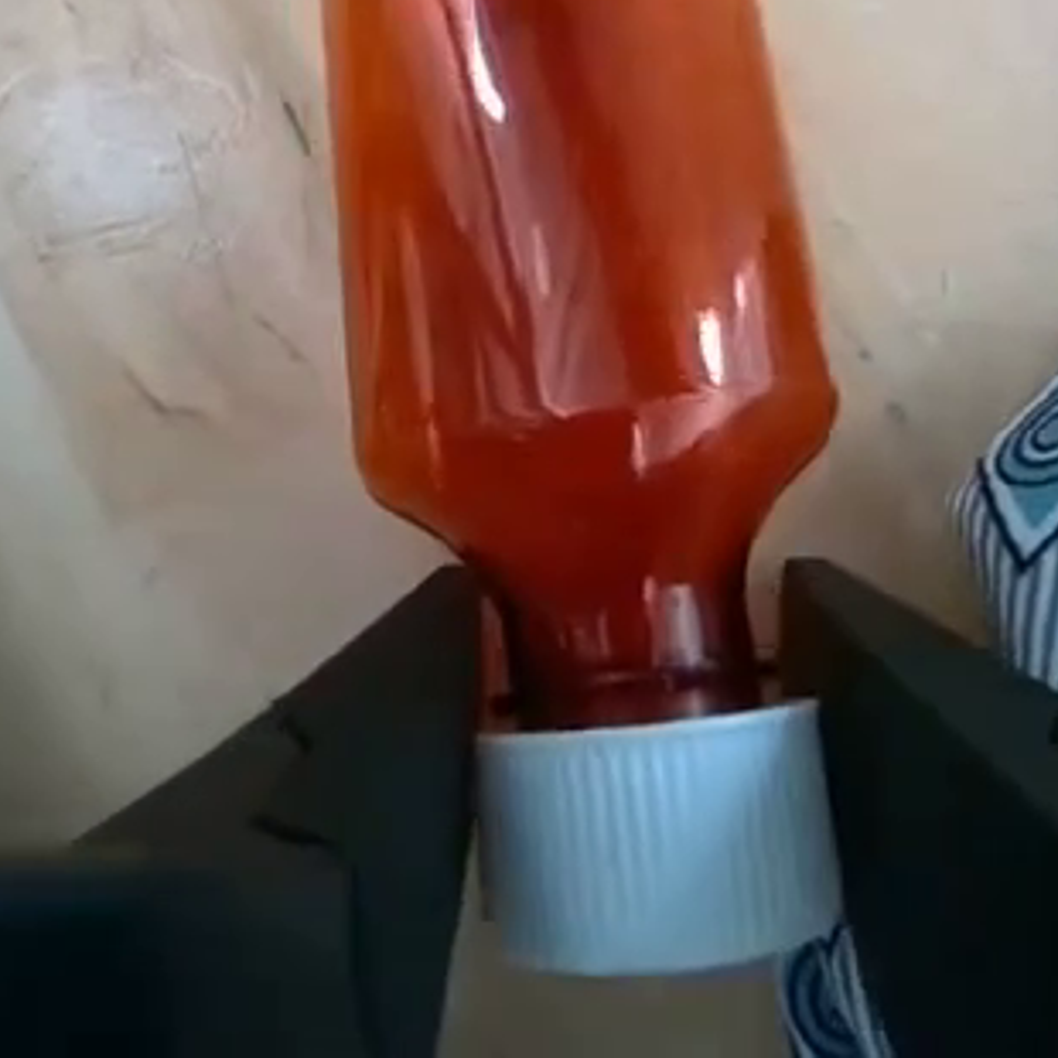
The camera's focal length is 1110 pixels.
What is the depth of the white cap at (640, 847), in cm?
8.7
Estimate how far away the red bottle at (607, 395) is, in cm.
9.5
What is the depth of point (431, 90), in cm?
9.1
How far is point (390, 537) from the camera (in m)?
0.108
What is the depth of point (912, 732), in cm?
7.6
